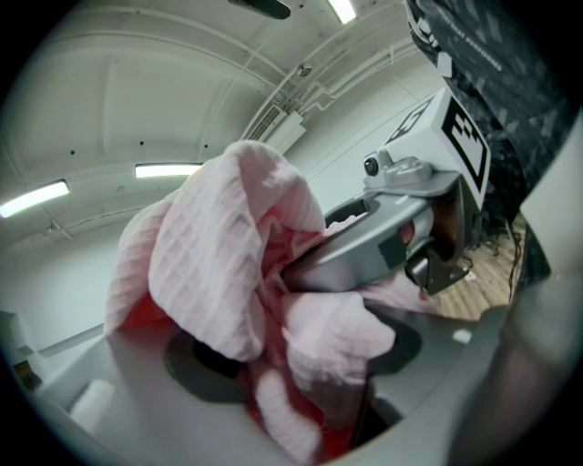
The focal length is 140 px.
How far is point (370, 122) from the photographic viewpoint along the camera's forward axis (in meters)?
1.637

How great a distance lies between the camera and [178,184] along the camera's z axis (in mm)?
2180

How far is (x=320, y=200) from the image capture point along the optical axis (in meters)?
2.490

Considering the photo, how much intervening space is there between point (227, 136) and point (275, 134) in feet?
3.039

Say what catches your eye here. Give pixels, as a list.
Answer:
- towel [229, 273]

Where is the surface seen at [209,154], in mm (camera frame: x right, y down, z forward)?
(-1609, -1468, 2115)

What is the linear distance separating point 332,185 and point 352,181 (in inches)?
14.55

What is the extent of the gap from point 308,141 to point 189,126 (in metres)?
2.023

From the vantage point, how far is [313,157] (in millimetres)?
2330

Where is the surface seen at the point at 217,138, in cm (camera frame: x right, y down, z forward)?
(-135.6, -163.8, 192.7)

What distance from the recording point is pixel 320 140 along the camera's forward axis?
2175mm

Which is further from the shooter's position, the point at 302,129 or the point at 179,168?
the point at 302,129

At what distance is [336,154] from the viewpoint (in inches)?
82.57

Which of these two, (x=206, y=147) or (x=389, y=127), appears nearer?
(x=389, y=127)

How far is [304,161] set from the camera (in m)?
2.451

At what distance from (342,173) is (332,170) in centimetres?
18.6

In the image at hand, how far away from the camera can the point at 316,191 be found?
2.486 metres
